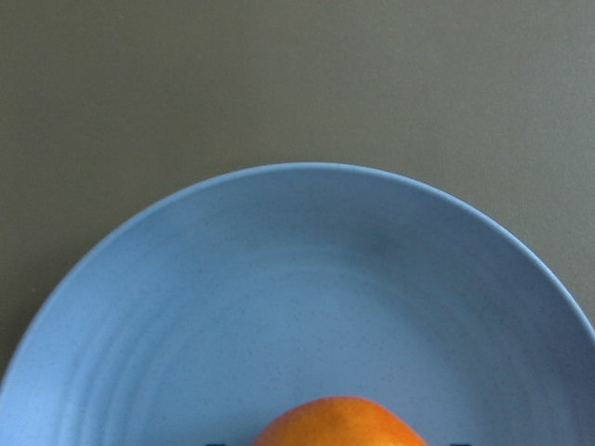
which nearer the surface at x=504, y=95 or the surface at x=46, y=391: The surface at x=46, y=391
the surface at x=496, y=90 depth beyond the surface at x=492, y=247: 3 cm
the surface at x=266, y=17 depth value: 20 cm
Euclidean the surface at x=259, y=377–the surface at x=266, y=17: 16 cm
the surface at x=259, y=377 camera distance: 18 cm
